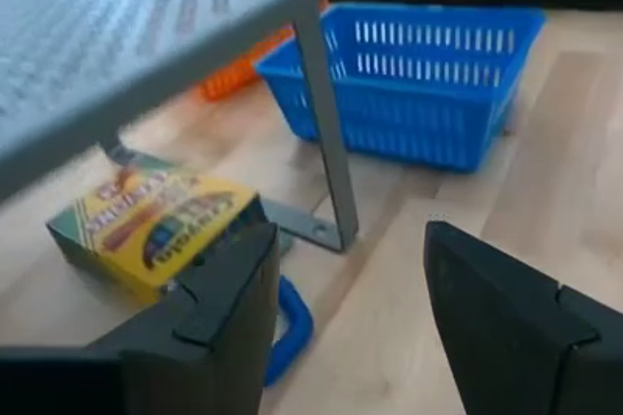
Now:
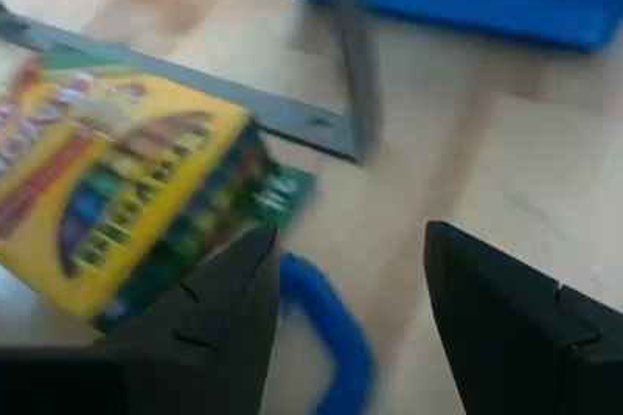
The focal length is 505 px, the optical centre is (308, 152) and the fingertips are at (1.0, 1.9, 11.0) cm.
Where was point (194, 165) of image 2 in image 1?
[223, 217]
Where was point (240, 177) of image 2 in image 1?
[248, 230]
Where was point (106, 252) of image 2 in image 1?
[170, 257]
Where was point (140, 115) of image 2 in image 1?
[194, 193]
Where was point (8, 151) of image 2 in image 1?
[115, 209]
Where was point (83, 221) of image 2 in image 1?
[158, 243]
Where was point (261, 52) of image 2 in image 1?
[271, 170]
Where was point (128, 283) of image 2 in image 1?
[179, 274]
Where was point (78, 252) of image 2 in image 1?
[155, 257]
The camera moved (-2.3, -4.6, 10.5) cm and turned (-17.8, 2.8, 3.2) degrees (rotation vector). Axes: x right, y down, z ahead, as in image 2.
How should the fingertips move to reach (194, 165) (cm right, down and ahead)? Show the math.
Match in image 1: (223, 217)
Lens distortion: small
Without the rotation = (223, 217) rotated by (17.8, -2.8, -3.2) degrees = (196, 64)
Parallax in y = 64 − 165 = -101 px
Pixels from centre = 64 − 152 = -88 px
Depth = (focal length × move down − pixels from centre × move ahead) ÷ parallax = (505 × (-4.6) − (-88) × 10.5) ÷ (-101) = (-2323 − (-924)) ÷ (-101) = -1399 ÷ (-101) = 13.9 cm
Right of the camera = (x − centre x) × depth ÷ focal length = (194 − 308) × 13.9 ÷ 505 = -3.1 cm
Down from the camera = (y − centre y) × depth ÷ focal length = (165 − 152) × 13.9 ÷ 505 = 0.4 cm
From the fingertips = (right, down, depth) − fingertips = (-3.1, 0.4, 13.9) − (1.0, 1.9, 11.0) = (-4.1, -1.5, 2.9) cm
Is that point where the fingertips would close? no
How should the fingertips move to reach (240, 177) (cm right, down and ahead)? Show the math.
Match in image 1: (248, 230)
Lens distortion: small
Without the rotation = (248, 230) rotated by (17.8, -2.8, -3.2) degrees = (223, 76)
Parallax in y = 76 − 177 = -101 px
Pixels from centre = 76 − 152 = -76 px
Depth = (focal length × move down − pixels from centre × move ahead) ÷ parallax = (505 × (-4.6) − (-76) × 10.5) ÷ (-101) = (-2323 − (-798)) ÷ (-101) = -1525 ÷ (-101) = 15.1 cm
Right of the camera = (x − centre x) × depth ÷ focal length = (240 − 308) × 15.1 ÷ 505 = -2.0 cm
Down from the camera = (y − centre y) × depth ÷ focal length = (177 − 152) × 15.1 ÷ 505 = 0.7 cm
From the fingertips = (right, down, depth) − fingertips = (-2.0, 0.7, 15.1) − (1.0, 1.9, 11.0) = (-3.0, -1.2, 4.1) cm
Is that point where the fingertips would close? no
